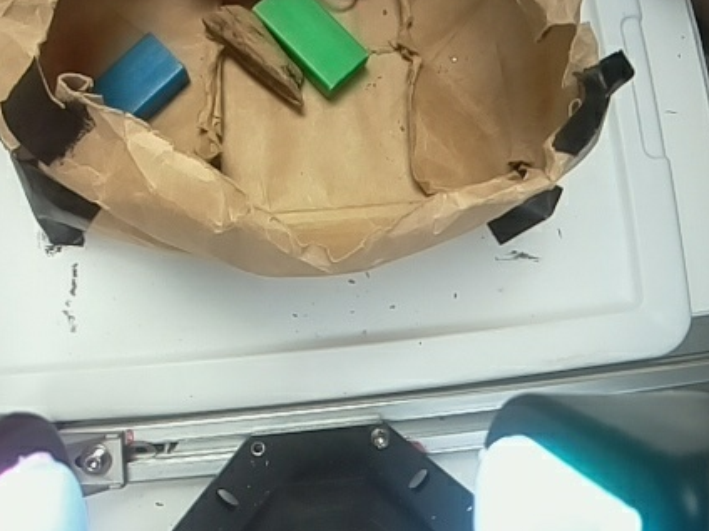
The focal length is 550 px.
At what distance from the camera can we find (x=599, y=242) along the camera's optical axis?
324mm

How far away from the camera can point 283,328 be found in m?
0.298

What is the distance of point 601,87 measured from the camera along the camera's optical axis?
0.197m

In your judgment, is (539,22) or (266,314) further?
(266,314)

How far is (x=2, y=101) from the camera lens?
167 mm

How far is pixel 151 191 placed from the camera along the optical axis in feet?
0.571

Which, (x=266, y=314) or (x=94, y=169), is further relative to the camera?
(x=266, y=314)

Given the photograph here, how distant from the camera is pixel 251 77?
12.01 inches

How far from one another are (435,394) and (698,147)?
0.215 m

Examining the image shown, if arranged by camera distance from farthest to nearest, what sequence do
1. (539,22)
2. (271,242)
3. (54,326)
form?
(54,326) → (539,22) → (271,242)

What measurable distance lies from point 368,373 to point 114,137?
0.186 metres

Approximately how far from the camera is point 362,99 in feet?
1.043

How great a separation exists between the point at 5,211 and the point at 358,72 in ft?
0.711

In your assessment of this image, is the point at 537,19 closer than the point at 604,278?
Yes

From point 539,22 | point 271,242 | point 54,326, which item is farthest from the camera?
point 54,326

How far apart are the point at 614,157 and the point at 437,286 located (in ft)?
0.416

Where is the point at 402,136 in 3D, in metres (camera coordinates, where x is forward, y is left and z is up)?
(0.320, -0.028, 0.074)

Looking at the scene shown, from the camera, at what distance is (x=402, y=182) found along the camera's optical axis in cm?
31.7

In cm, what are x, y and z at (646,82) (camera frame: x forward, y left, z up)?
(33.6, -17.1, 10.7)

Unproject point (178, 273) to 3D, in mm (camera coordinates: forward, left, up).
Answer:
(292, 95, -4)

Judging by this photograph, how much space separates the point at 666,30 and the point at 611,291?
6.50 inches

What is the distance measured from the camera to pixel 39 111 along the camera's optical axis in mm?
167

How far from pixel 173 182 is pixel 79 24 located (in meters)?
0.188
